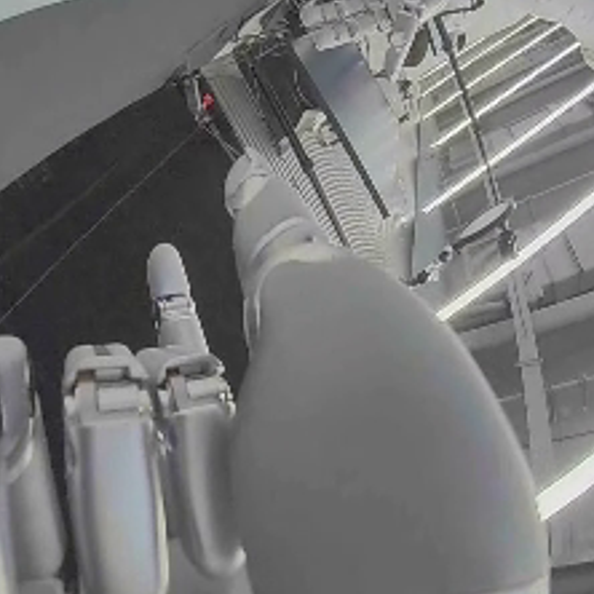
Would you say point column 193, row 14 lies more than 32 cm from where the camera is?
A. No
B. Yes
B
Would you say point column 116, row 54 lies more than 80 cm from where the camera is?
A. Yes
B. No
B
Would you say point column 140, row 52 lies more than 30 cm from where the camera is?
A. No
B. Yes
B
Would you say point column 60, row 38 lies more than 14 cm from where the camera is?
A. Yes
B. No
A
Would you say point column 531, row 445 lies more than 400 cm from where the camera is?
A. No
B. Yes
A
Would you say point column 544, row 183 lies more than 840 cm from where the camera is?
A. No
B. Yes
A
